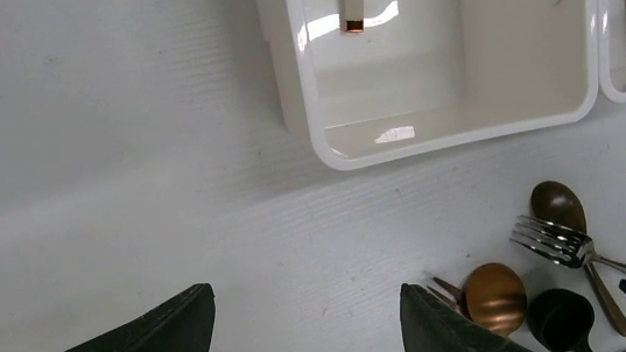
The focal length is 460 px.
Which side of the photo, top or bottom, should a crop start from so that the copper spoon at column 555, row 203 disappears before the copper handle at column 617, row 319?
top
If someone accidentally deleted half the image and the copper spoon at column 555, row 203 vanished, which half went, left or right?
right
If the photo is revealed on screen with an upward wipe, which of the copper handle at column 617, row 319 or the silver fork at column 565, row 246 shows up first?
the copper handle
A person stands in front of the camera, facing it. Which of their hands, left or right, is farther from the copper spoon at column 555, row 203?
right
